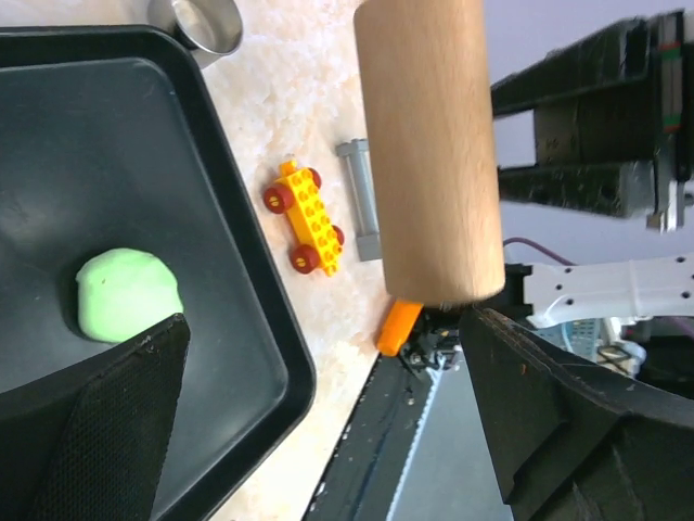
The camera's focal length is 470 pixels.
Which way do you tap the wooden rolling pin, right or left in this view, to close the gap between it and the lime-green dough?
Left

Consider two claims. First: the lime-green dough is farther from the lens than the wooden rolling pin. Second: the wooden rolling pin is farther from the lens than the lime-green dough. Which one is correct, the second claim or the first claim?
The first claim

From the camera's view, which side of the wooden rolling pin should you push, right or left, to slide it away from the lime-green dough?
Left

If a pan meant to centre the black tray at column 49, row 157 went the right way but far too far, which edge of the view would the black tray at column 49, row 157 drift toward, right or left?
Right

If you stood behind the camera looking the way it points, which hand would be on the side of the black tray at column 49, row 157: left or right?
Left

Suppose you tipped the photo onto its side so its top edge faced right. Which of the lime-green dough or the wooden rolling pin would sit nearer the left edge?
The lime-green dough

